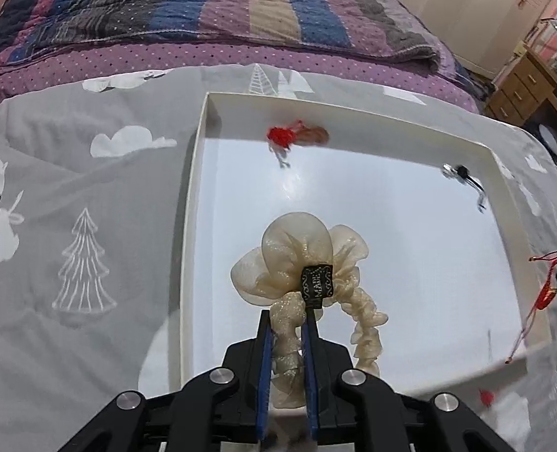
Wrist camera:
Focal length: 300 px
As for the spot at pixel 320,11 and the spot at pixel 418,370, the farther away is the spot at pixel 320,11.
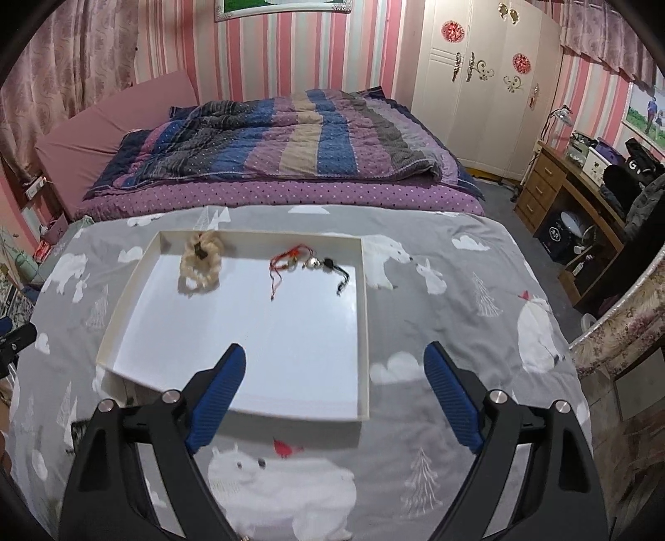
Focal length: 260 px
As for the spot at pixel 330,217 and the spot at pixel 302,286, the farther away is the spot at pixel 330,217.
